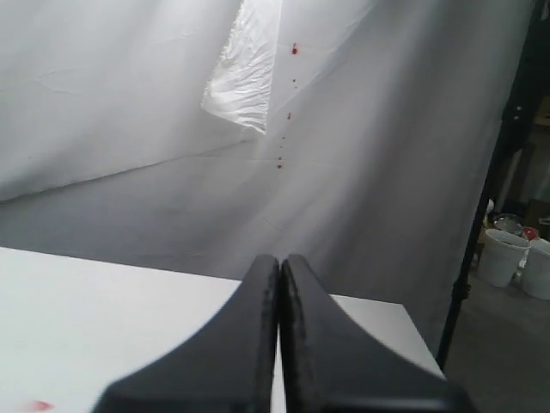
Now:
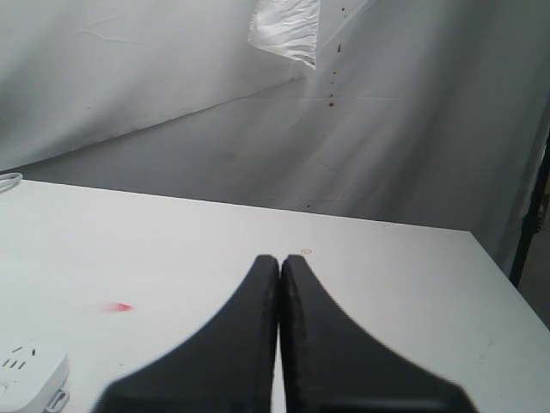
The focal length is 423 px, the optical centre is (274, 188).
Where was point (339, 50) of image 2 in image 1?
[289, 117]
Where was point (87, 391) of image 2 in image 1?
out of view
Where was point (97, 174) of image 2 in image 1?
[31, 224]
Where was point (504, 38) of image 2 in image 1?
[438, 118]
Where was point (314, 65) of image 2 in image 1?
[264, 131]
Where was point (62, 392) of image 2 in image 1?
out of view
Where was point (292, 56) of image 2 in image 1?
[243, 122]
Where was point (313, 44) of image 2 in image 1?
[264, 111]
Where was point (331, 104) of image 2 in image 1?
[279, 166]
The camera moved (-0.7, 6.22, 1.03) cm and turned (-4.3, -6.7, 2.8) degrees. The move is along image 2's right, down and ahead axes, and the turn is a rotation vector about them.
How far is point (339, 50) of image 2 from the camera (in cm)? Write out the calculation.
In image 1: (289, 117)
Lens distortion: small
With the camera's turn undone = (289, 117) rotated by (4.3, 6.7, -2.8) degrees = (335, 81)
Parallax in y = 81 − 50 = 31 px
Pixels from centre = 81 − 188 = -107 px
Depth = (focal length × move down − pixels from centre × move ahead) / parallax = (423 × 6.22 − (-107) × 1.03) / 31 = (2631.06 − (-110.21)) / 31 = 2741.27 / 31 = 88.4 cm
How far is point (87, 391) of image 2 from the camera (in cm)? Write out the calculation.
In image 1: out of view, so can't triangulate
Depth by eye ≈ 34.5 cm
